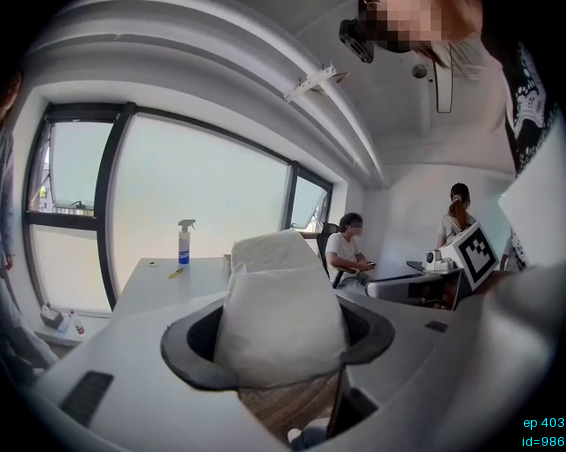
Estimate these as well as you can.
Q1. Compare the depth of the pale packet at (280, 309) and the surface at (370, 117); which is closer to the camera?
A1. the pale packet at (280, 309)

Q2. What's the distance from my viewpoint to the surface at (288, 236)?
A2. 0.11 m

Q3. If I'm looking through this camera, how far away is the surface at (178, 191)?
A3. 0.87 m

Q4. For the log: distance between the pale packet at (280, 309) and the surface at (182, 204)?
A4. 1.17 m

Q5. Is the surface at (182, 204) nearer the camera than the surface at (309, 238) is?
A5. yes

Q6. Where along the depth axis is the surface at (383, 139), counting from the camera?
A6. 2.18 m

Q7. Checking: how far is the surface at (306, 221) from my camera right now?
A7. 2.00 m

